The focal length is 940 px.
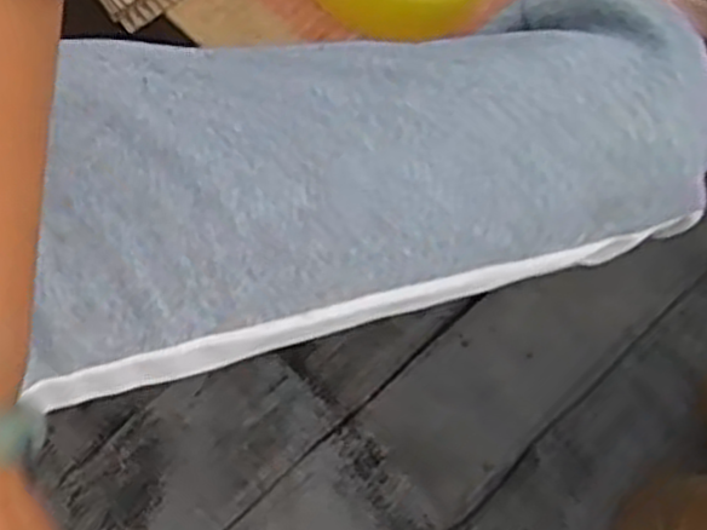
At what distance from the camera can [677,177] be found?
1.395ft

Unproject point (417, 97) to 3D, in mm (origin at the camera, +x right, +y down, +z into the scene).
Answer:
(24, -72, 406)

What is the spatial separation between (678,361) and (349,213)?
47.2cm

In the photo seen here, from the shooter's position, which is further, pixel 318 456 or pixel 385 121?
pixel 318 456

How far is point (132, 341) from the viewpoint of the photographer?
1.308ft

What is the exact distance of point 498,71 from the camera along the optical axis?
0.414 m

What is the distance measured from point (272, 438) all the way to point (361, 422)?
65 mm

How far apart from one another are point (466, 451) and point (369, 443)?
7.5cm

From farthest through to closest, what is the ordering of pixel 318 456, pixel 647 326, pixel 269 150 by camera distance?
pixel 647 326
pixel 318 456
pixel 269 150

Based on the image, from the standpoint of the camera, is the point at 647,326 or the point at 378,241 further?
the point at 647,326

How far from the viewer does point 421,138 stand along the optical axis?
1.296 feet

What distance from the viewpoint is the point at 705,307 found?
819 millimetres

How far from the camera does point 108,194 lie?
37.8 centimetres

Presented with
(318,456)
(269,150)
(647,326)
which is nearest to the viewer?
(269,150)

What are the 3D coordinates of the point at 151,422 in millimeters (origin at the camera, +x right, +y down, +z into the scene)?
(-144, 111, 656)

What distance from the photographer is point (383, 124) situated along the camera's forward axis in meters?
0.398

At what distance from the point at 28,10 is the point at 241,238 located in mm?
181

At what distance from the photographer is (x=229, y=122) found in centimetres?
39.9

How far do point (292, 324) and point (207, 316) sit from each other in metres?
0.040

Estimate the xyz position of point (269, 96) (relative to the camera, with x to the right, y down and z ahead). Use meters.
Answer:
(-0.039, -0.075, 0.412)

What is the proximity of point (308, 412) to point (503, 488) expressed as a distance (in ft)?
0.470

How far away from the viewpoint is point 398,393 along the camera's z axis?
72.9 centimetres

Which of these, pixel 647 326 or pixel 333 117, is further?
pixel 647 326
